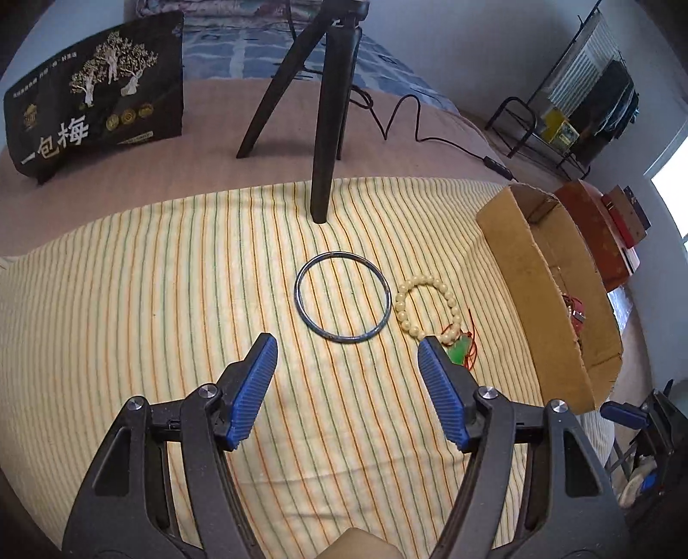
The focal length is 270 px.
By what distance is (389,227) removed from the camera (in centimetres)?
22.9

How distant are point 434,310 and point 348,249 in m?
0.083

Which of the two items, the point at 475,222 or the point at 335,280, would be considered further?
the point at 475,222

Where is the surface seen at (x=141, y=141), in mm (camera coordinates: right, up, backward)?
(-215, 137, -192)

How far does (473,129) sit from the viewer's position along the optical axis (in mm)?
480

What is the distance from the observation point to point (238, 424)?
64 mm

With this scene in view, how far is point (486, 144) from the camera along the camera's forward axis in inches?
18.38

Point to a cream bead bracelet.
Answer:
[424, 308]

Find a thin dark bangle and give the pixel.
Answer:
(343, 297)

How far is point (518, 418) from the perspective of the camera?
0.201 feet

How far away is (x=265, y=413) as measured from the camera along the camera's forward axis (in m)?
0.131

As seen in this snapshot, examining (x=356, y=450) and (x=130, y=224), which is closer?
(x=356, y=450)

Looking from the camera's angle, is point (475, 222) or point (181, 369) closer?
point (181, 369)

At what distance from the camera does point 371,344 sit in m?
0.172

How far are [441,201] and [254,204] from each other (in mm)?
198

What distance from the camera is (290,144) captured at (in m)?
0.257

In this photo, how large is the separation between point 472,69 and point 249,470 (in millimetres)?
2107

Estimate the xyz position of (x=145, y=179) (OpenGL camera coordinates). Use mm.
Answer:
(-181, 83, -180)

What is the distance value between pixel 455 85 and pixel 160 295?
2023 millimetres
